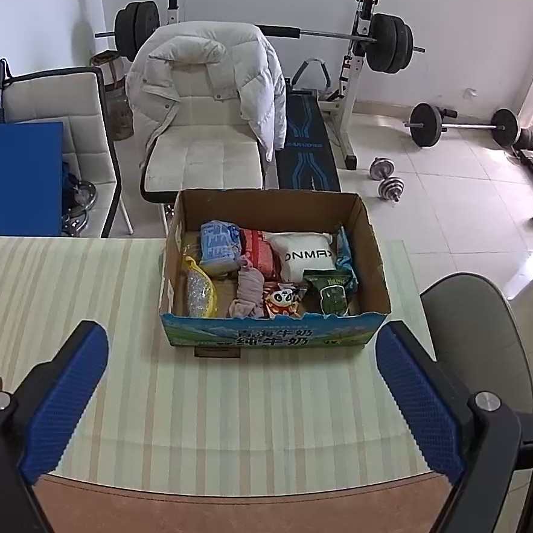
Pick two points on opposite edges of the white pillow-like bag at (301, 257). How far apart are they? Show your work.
True span ≈ 10.1 cm
Opposite edges: (278, 258), (335, 256)
Apparent span = √((335 - 278)² + (258 - 256)²) = 57 px
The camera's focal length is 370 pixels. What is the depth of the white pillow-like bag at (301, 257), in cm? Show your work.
Depth = focal length × true span / apparent span = 370 × 10.1 / 57 = 65.6 cm
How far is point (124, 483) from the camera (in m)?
0.417
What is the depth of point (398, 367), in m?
0.099
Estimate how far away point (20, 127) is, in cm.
102.9
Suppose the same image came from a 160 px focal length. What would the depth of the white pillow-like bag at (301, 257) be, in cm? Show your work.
Depth = focal length × true span / apparent span = 160 × 10.1 / 57 = 28.4 cm
